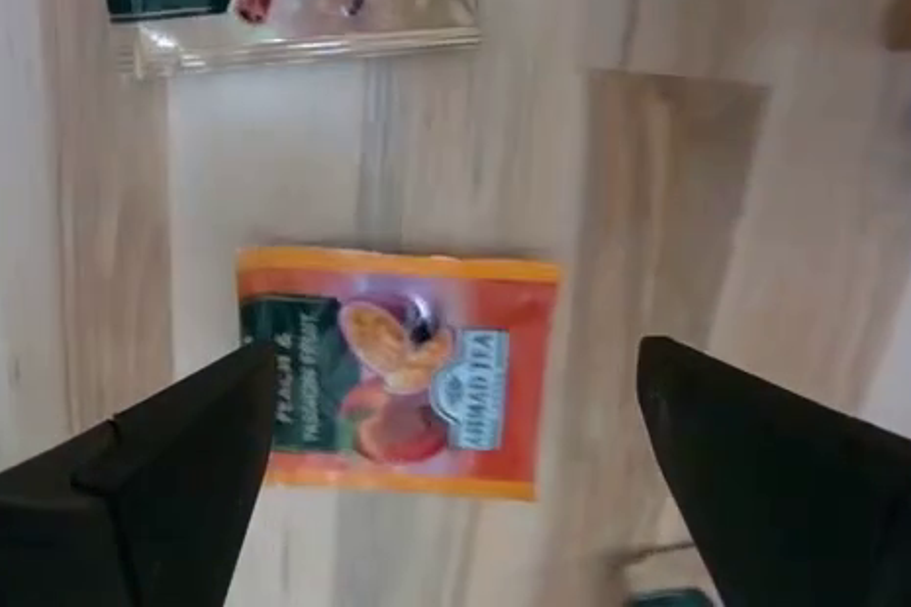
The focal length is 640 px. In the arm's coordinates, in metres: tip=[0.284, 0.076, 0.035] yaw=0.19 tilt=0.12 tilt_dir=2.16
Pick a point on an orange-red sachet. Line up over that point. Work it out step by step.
Orange-red sachet: pixel (398, 373)
Spot straight below the gripper: (455, 300)
Error right in the image ≈ -0.014 m
Error up in the image ≈ -0.020 m
Image right, in the arm's axes = (cos(yaw), sin(yaw)) = (cos(0.19), sin(0.19)) = (0.982, 0.189)
Image up, in the arm's axes = (-sin(yaw), cos(yaw)) = (-0.189, 0.982)
Move = error right × image right + error up × image up = -0.014 × (0.982, 0.189) + (-0.020) × (-0.189, 0.982) = (-0.010, -0.022) m
Target = tip + move = (0.284, 0.076) + (-0.010, -0.022) = (0.274, 0.054) m
Length of the move = √((-0.010)² + (-0.022)²) = 0.024 m
Lined up already (within 0.02 m)? 0.024 ≥ 0.02, so no
